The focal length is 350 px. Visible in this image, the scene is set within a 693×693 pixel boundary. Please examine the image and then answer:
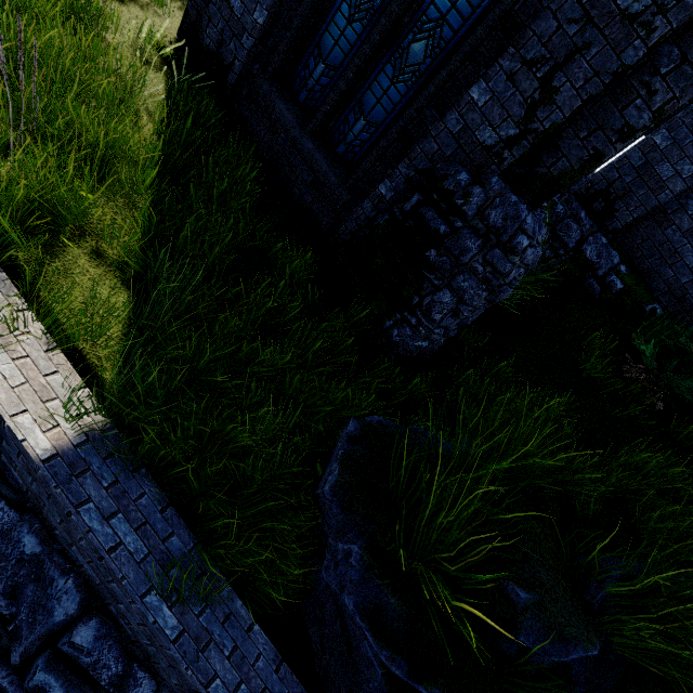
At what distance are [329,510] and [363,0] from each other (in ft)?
19.6

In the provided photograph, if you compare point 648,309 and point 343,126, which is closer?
point 343,126

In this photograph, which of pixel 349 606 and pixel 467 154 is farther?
pixel 467 154

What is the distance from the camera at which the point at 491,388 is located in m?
5.09

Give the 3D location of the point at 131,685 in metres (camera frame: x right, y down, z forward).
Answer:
(-1.73, 2.72, 2.78)

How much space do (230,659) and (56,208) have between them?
13.3 feet

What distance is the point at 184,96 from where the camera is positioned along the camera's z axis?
495 centimetres

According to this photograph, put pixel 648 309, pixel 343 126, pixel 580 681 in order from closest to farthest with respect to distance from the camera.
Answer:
1. pixel 580 681
2. pixel 343 126
3. pixel 648 309

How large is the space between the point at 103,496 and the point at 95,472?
0.18 meters

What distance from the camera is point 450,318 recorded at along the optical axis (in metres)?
4.83

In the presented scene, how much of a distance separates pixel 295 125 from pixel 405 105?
1.70 metres

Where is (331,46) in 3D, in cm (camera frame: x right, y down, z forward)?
(-20, -420, 485)

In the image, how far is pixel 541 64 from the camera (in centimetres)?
361

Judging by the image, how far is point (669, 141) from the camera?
5406 millimetres

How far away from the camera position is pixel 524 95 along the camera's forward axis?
148 inches

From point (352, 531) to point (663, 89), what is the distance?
16.2ft

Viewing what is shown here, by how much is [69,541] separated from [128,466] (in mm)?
774

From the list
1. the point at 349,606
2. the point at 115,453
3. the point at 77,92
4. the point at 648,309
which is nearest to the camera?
the point at 349,606

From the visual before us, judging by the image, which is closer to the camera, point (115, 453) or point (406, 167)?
point (115, 453)

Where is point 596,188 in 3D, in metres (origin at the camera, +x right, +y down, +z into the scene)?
(4.35, -2.75, 6.04)

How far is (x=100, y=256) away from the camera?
339 centimetres

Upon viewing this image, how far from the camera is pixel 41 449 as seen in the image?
7.76 ft

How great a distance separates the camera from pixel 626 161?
5.73 m
